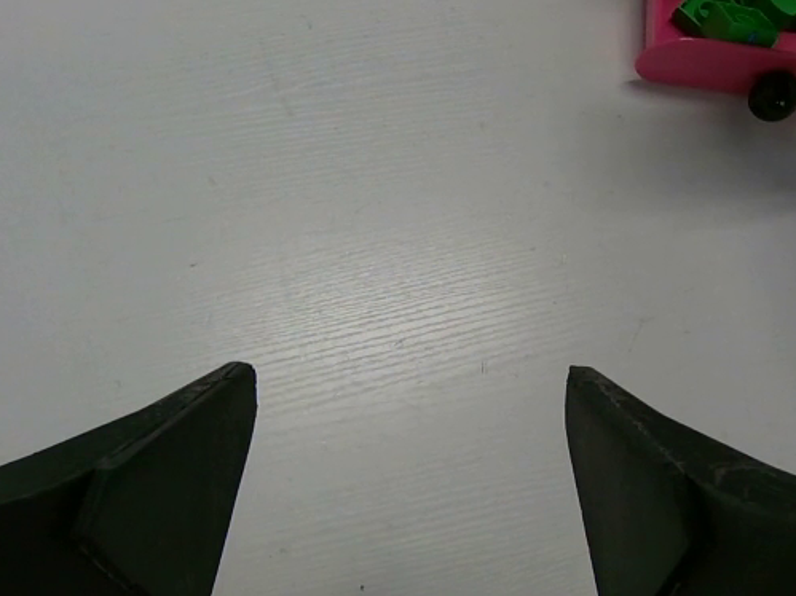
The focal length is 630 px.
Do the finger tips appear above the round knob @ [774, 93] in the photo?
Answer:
No.
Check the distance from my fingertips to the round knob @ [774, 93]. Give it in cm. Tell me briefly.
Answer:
35.2 cm.
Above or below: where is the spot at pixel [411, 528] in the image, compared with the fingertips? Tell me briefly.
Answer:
In the image, the spot at pixel [411, 528] is below the fingertips.
